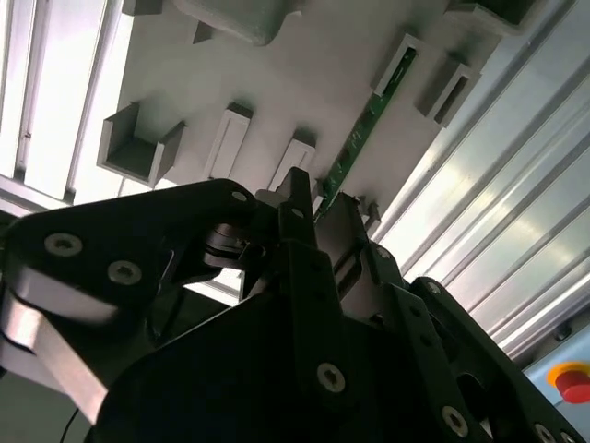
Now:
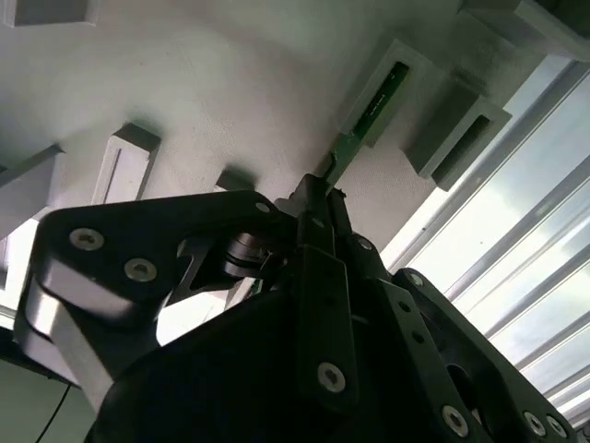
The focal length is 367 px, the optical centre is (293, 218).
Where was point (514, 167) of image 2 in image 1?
[492, 113]
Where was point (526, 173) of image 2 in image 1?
[500, 117]
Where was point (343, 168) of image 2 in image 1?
[374, 123]
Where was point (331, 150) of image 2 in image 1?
[368, 108]
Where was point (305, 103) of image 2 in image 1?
[349, 80]
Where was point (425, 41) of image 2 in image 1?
[424, 33]
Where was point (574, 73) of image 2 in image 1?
[523, 45]
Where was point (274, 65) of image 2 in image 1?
[328, 56]
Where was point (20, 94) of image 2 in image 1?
[161, 89]
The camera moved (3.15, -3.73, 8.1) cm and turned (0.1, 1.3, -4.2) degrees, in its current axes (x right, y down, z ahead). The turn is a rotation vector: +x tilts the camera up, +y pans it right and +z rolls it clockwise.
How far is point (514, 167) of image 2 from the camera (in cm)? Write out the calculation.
In image 1: (492, 113)
Lens distortion: small
Corrected for the turn = (492, 113) rotated by (-0.1, -1.3, 4.2) degrees = (488, 129)
Shift in y = 129 - 167 = -38 px
Pixels from centre = 129 - 218 = -89 px
Depth = (focal length × move down - pixels from centre × move ahead) / shift = (367 × (-3.73) - (-89) × 8.1) / (-38) = (-1368.91 - (-720.9)) / (-38) = -648.01 / (-38) = 17.1 cm
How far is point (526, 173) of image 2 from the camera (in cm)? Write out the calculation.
In image 1: (500, 117)
Lens distortion: small
Corrected for the turn = (500, 117) rotated by (-0.1, -1.3, 4.2) degrees = (496, 134)
Shift in y = 134 - 173 = -39 px
Pixels from centre = 134 - 218 = -84 px
Depth = (focal length × move down - pixels from centre × move ahead) / shift = (367 × (-3.73) - (-84) × 8.1) / (-39) = (-1368.91 - (-680.4)) / (-39) = -688.51 / (-39) = 17.7 cm
